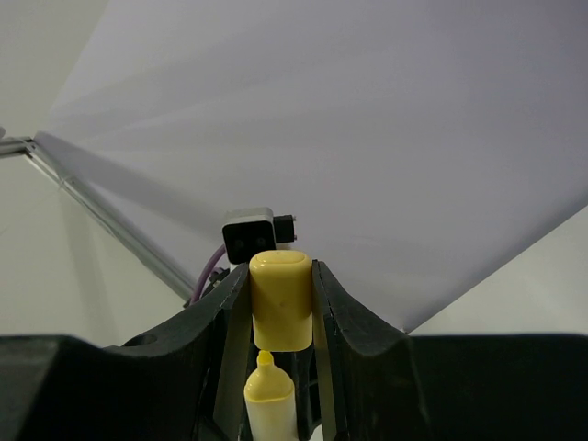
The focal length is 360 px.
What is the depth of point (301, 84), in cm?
69.1
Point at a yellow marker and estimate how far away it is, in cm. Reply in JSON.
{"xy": [280, 273], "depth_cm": 12.7}
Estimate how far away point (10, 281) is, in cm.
104.1
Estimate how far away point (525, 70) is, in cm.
60.8
